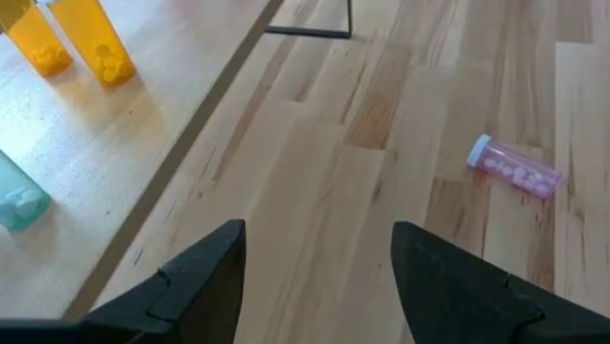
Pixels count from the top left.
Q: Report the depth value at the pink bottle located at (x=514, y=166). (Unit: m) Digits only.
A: 0.321
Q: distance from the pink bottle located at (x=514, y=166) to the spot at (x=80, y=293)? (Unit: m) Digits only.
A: 0.302
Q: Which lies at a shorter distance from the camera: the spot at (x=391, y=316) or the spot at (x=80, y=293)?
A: spot at (x=80, y=293)
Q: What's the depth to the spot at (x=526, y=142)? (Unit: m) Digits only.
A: 0.347
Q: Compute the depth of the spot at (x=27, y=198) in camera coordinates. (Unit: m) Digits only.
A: 0.174
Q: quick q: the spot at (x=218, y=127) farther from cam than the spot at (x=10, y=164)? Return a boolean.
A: True
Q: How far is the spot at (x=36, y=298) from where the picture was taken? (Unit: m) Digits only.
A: 0.156
